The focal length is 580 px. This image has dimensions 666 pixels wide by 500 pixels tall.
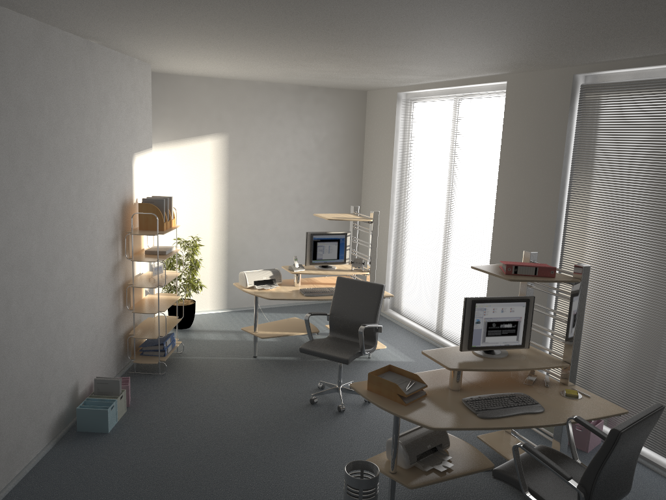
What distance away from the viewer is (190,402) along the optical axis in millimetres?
5033

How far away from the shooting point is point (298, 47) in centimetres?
444

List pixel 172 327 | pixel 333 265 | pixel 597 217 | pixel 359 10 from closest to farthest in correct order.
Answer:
pixel 359 10 < pixel 597 217 < pixel 172 327 < pixel 333 265

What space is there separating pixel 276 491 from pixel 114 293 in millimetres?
2534

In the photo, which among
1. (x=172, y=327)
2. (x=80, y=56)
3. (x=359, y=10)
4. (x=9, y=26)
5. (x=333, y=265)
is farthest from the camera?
(x=333, y=265)

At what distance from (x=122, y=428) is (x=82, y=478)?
69cm

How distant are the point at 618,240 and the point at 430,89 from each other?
3.00 meters

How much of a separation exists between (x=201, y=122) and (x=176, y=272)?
213 cm

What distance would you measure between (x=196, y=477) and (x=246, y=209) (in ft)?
13.7

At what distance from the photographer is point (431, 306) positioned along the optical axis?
691cm

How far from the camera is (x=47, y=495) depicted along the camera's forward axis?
3.67 metres

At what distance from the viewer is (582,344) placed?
16.2 ft

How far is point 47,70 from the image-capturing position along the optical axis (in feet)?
13.0

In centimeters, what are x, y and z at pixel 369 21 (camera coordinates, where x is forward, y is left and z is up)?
(337, -21, 134)

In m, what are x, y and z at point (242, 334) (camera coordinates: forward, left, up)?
(6.83, 1.07, -1.00)

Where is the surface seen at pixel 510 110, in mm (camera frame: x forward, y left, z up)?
(5495, -1695, 1329)

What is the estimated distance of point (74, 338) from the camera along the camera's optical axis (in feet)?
15.0

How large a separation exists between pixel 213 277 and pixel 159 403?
2730 millimetres

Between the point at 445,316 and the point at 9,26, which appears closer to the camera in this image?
the point at 9,26

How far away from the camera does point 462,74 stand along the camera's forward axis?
224 inches

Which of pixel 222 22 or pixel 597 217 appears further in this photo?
pixel 597 217

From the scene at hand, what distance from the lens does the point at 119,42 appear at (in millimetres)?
4610

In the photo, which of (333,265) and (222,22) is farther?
(333,265)
